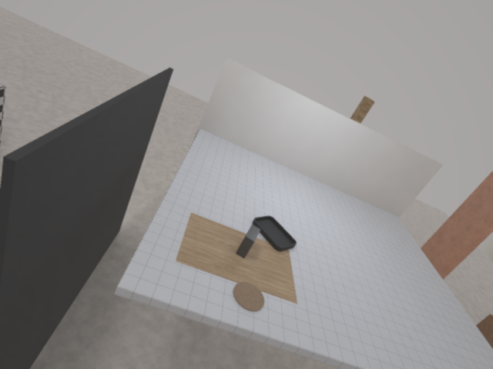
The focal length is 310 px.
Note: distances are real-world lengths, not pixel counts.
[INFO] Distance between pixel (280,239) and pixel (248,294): 316mm
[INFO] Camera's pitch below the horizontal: 26 deg
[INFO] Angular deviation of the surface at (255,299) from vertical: 90 deg
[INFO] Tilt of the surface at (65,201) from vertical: 0 deg
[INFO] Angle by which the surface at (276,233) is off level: 1 deg
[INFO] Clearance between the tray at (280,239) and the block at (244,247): 83mm
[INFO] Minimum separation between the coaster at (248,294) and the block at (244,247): 93mm
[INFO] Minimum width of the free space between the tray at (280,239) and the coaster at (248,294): 208mm
